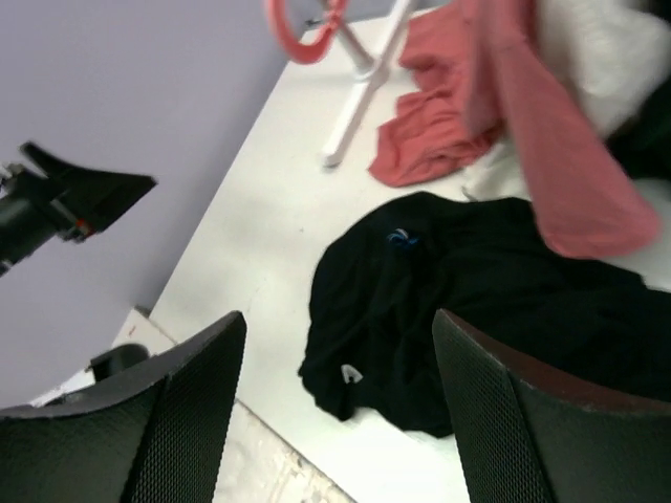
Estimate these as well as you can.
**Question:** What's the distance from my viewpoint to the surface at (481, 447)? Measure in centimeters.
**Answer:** approximately 9.6 centimeters

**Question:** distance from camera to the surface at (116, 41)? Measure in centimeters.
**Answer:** approximately 69.5 centimeters

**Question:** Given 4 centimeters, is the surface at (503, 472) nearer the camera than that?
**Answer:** no

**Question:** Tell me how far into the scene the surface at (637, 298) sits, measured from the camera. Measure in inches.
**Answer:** approximately 13.1 inches

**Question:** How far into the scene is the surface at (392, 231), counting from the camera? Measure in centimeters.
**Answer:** approximately 46.2 centimeters

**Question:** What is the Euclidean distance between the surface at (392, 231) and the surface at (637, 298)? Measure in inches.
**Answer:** approximately 9.2 inches

